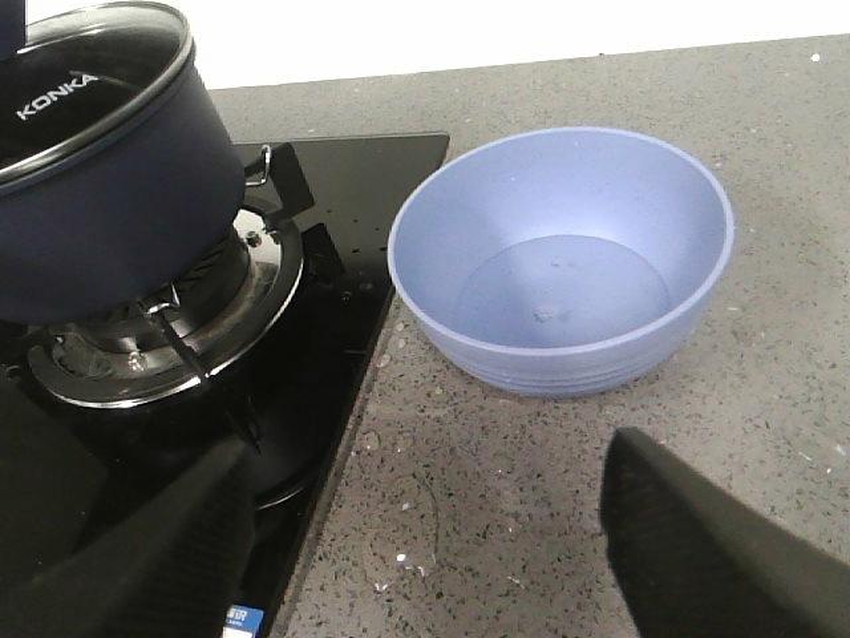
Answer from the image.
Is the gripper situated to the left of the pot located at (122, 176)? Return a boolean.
False

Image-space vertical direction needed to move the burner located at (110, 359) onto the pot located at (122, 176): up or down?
Up

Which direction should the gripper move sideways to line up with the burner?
Left

